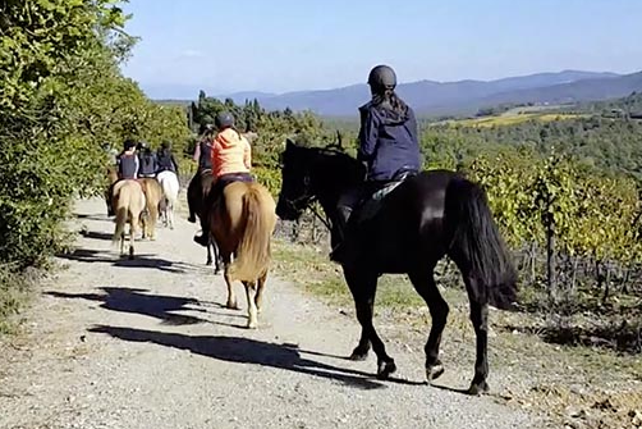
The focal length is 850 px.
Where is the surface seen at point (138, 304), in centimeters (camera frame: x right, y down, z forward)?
(-235, 115, 1113)

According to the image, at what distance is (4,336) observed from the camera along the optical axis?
9353mm

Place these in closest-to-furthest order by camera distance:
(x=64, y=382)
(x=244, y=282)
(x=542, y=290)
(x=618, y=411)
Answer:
1. (x=618, y=411)
2. (x=64, y=382)
3. (x=244, y=282)
4. (x=542, y=290)

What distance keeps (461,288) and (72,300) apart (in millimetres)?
6338

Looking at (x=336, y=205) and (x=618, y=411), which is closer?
(x=618, y=411)

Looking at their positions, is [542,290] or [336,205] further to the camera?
[542,290]

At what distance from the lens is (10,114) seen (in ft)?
26.3

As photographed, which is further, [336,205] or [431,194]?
[336,205]

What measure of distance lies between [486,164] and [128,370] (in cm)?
1884

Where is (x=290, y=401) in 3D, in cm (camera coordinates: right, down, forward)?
(-24, 148, 687)

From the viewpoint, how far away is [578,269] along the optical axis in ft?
77.8

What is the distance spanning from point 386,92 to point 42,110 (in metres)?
3.93

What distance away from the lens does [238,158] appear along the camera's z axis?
1059 centimetres

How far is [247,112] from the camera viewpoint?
67.9 metres

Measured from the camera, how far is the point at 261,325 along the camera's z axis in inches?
380

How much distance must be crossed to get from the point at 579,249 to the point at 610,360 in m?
10.2

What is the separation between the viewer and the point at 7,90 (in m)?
5.89

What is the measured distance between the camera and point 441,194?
6.87 m

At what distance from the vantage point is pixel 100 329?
9.65m

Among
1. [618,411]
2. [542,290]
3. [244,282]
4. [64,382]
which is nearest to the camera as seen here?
[618,411]

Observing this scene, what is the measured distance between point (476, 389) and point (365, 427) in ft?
3.94

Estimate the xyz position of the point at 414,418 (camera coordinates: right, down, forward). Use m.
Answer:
(0.69, 1.50, 6.38)

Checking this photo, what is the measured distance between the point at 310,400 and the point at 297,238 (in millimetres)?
15270
